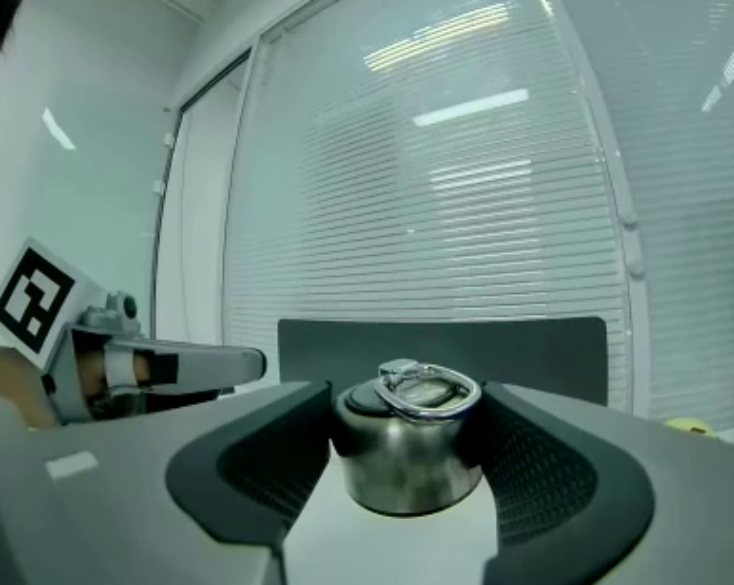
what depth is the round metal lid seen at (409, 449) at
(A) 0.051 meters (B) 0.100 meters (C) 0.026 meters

B

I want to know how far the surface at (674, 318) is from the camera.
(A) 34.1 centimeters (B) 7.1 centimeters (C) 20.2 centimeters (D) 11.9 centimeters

A

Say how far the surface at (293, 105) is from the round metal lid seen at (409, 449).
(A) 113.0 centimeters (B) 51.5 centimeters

A

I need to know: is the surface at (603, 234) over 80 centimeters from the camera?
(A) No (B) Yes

A

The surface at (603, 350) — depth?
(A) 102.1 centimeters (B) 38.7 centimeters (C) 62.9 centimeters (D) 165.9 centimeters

B

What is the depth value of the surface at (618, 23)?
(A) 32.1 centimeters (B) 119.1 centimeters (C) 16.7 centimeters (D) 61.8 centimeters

A

